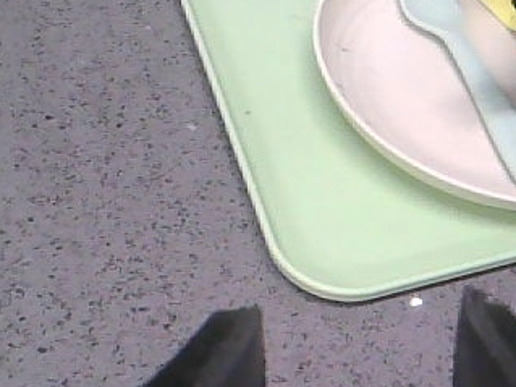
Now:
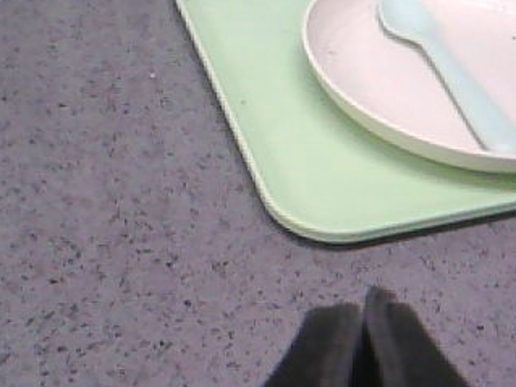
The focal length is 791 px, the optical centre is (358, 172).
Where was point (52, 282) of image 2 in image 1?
[41, 351]
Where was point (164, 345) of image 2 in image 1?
out of view
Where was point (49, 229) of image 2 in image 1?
[37, 282]
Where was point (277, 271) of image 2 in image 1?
[283, 333]
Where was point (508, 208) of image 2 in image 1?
out of view
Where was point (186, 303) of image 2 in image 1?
hidden
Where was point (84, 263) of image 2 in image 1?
[76, 326]
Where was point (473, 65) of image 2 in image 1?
[500, 63]
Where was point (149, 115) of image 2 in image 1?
[145, 131]
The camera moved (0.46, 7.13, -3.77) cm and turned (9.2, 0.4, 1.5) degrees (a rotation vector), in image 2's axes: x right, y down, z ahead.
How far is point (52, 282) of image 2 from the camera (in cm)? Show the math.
Match in image 1: (41, 351)
Lens distortion: small
With the camera's turn undone = (41, 351) rotated by (-9.2, -0.4, -1.5) degrees = (24, 501)
Disparity in y = 501 - 282 = 219 px
Pixels from centre = 501 - 172 = 329 px
Depth = (focal length * move down - pixels from centre * move ahead) / disparity = (791 * 7.13 - 329 * (-3.77)) / 219 = (5639.83 - (-1240.33)) / 219 = 6880.16 / 219 = 31.4 cm
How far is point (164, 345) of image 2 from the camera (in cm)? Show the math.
Match in image 1: out of view, so can't triangulate
Depth ≈ 30.0 cm
